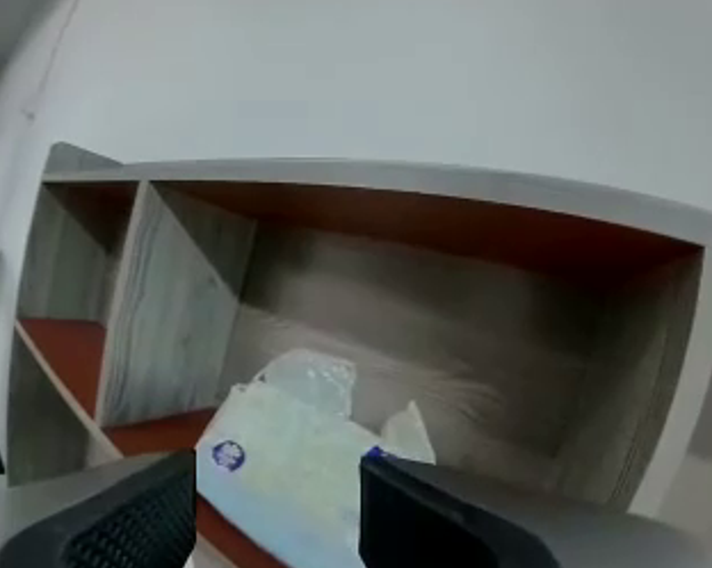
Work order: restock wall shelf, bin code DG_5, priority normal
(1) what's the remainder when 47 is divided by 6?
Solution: The remainder is 5, since 6 times 7 is 42.
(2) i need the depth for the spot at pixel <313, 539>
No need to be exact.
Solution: About 166 millimetres
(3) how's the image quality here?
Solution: Soft and a bit blurry, dim inside the shelf
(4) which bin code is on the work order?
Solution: DG_5
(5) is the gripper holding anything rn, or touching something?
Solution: The jaws are open with a pale plastic package between them, but it doesn't look gripped yet.
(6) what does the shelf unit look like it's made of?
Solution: It looks like wood or wood-effect board with a visible grain.
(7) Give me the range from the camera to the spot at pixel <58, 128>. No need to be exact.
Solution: About 686 millimetres
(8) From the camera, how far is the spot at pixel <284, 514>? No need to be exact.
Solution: About 174 millimetres
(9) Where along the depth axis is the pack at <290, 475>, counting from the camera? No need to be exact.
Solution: About 187 millimetres
